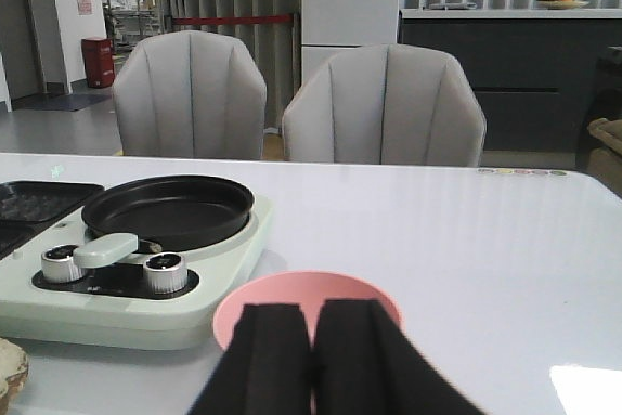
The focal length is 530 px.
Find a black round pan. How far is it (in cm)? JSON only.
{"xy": [180, 212], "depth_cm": 56.4}
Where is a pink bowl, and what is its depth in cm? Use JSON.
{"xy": [303, 288], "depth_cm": 42.8}
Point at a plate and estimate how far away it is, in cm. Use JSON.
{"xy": [554, 4], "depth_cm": 312.7}
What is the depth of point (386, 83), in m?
1.345
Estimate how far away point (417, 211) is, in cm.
71.4
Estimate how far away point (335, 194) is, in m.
0.777
